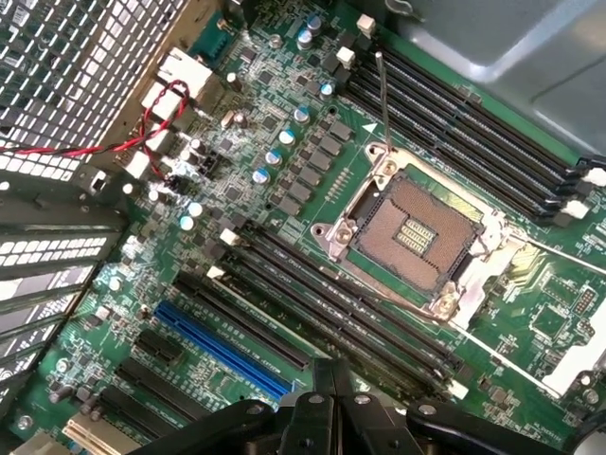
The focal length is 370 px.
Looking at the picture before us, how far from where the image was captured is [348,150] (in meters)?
0.215

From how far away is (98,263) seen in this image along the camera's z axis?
0.716 feet

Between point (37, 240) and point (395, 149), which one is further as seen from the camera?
point (395, 149)

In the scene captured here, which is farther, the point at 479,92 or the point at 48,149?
the point at 479,92

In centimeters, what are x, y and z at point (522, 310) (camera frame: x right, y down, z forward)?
(12.7, 4.5, 21.3)

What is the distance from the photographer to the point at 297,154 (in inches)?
8.52

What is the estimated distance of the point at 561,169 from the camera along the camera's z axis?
0.205m

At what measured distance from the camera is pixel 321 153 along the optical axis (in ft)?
0.691

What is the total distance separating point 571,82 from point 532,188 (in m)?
0.059

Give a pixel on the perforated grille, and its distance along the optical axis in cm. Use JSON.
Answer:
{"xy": [84, 67], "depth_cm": 14.9}

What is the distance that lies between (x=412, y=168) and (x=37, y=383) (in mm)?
258

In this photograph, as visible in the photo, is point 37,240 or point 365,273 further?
point 365,273

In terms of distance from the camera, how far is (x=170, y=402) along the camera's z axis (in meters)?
0.216

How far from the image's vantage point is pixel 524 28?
16.1 centimetres

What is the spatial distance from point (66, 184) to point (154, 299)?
0.260ft

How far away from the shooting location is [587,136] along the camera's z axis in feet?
0.646

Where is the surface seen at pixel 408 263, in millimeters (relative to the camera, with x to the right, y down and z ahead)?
(61, 18, 213)

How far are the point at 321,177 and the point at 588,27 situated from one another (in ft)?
0.433
